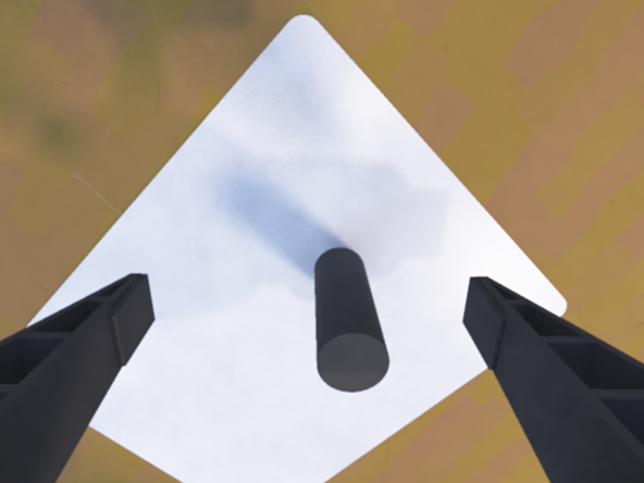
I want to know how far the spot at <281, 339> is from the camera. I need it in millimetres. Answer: About 235 millimetres
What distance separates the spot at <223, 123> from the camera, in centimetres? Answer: About 18.9 centimetres
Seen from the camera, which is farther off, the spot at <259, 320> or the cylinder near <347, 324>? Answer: The spot at <259, 320>
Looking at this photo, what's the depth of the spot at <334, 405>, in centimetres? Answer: About 25.4 centimetres
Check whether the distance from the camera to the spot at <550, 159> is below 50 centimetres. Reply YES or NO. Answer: YES
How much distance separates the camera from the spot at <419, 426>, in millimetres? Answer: About 264 millimetres
